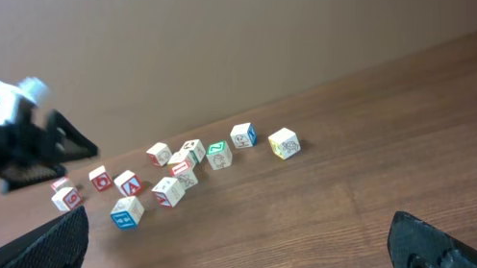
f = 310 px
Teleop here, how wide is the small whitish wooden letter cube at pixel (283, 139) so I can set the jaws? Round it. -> 4 cm
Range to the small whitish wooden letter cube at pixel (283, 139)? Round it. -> 44 cm
